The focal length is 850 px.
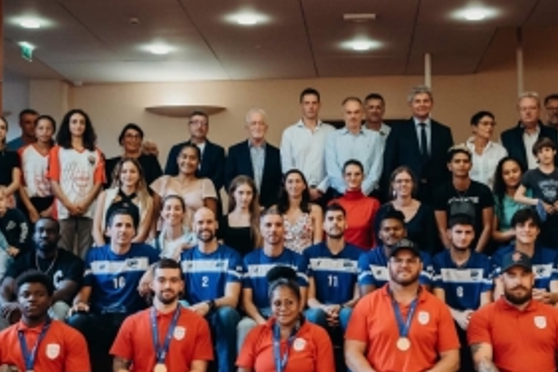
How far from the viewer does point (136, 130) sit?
6.78 metres

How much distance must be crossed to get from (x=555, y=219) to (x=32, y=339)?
3.21 metres

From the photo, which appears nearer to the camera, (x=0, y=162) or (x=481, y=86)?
(x=0, y=162)

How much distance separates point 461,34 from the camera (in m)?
9.43

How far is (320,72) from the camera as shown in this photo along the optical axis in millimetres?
11331

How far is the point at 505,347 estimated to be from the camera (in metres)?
3.93

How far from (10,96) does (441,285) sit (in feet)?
28.4

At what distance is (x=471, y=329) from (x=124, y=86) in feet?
29.3

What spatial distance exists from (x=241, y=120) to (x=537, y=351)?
8.33 m

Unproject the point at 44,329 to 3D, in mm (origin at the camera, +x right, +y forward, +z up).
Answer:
(-1154, 4351, -715)

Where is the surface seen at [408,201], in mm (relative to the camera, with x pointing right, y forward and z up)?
(837, 5499, -102)

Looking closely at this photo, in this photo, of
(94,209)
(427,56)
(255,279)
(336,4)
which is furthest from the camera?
(427,56)

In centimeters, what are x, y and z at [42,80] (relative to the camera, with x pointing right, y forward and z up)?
(-309, 1193, 136)

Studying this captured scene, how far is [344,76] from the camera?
11496 millimetres

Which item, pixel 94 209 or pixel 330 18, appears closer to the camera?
pixel 94 209

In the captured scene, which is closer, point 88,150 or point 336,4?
point 88,150

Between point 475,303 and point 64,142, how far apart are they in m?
3.41

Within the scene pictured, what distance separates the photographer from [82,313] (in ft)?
17.0

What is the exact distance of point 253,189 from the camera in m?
5.74

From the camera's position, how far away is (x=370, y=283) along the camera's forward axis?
488cm

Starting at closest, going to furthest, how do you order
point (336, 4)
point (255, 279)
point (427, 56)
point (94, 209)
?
point (255, 279) < point (94, 209) < point (336, 4) < point (427, 56)

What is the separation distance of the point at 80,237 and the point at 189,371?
2.33 metres

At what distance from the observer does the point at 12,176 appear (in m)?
6.43
